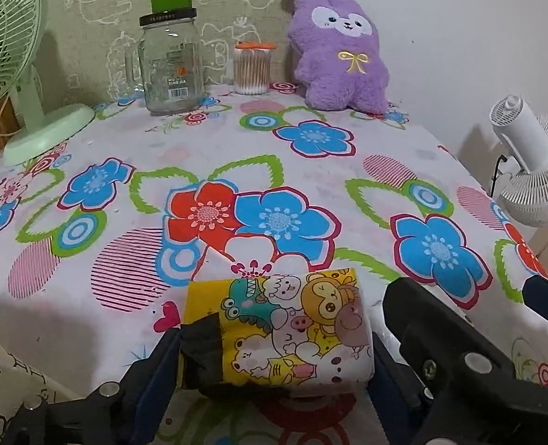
Prompt: Of the purple plush toy at (340, 54) and the soft cartoon-printed pack at (289, 328), which sits deeper in the scene?
A: the purple plush toy
B: the soft cartoon-printed pack
Response: A

Prompt: Is the flowered table at (220, 156) farther from the camera than the cotton-swab tub at (252, 68), or is it the other way around?
A: the cotton-swab tub
B: the flowered table
Response: A

Prompt: What's the camera depth reading for point (204, 440)?
A: 0.088 metres
B: 0.016 metres
C: 0.050 metres
D: 0.028 metres
Response: A

Prompt: How far away does point (261, 412) sit from the point where this was shot?
A: 0.098 metres
B: 0.146 metres
Response: A

